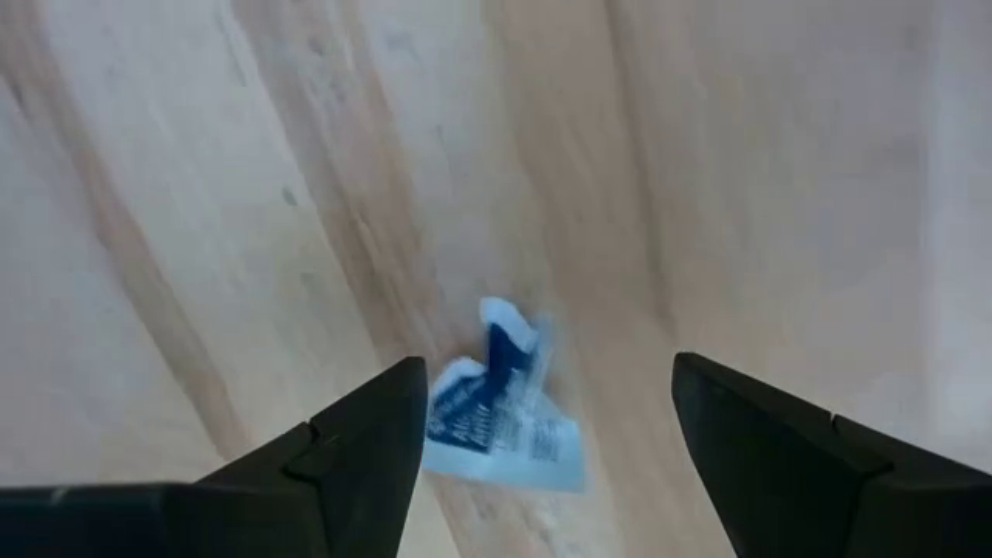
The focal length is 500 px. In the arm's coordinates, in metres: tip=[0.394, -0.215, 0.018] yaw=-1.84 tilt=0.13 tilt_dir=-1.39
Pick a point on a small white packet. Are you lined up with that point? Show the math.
Small white packet: at (504, 440)
Spot straight below the gripper: (535, 348)
Offset right in the image ≈ -0.008 m
Offset up in the image ≈ -0.024 m
Image right, in the arm's axes = (cos(yaw), sin(yaw)) = (cos(-1.84), sin(-1.84)) = (-0.266, -0.964)
Image up, in the arm's axes = (-sin(yaw), cos(yaw)) = (0.964, -0.266)
Move = offset right × image right + offset up × image up = -0.008 × (-0.266, -0.964) + (-0.024) × (0.964, -0.266) = (-0.021, 0.014) m
Goal = tip + move = (0.394, -0.215) + (-0.021, 0.014) = (0.373, -0.201) m
Length of the move = √((-0.021)² + 0.014²) = 0.025 m
Lined up (within 0.02 m)? 0.025 ≥ 0.02, so no
